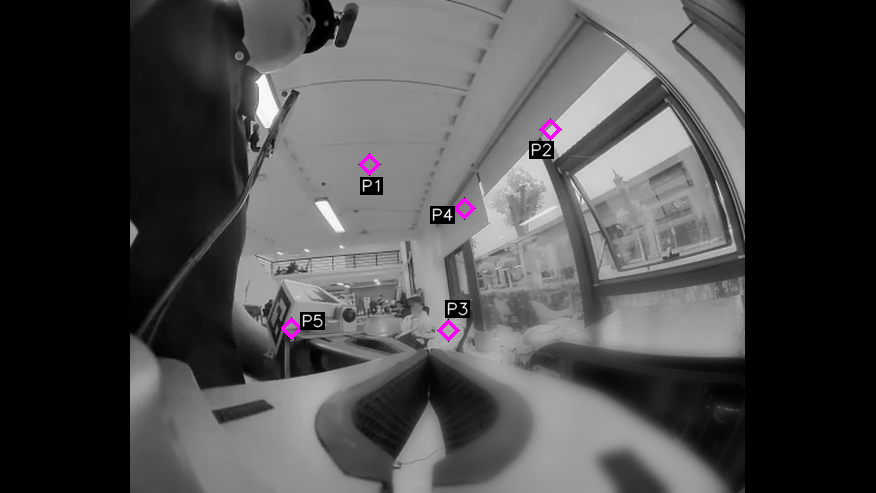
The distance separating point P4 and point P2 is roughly 1.42 m.
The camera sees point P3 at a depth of 1.67 m.
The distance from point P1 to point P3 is 2.16 m.
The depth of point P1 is 2.10 m.
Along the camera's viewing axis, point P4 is 2.38 m out.
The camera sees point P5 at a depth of 0.15 m.
